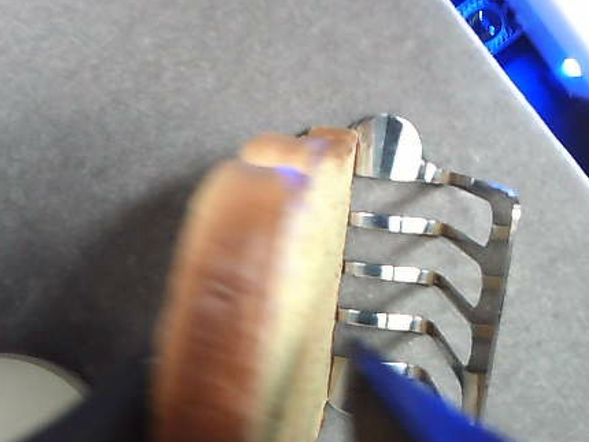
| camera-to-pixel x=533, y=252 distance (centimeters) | 23.2 |
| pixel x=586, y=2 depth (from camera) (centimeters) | 21.8 |
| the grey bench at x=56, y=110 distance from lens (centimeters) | 24.3 |
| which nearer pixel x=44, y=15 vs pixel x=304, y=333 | pixel x=304, y=333 |
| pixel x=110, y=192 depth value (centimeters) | 24.6 |
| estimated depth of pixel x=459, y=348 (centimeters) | 24.1 |
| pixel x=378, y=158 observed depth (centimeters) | 23.1 |
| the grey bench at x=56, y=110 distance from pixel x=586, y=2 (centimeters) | 19.6 |
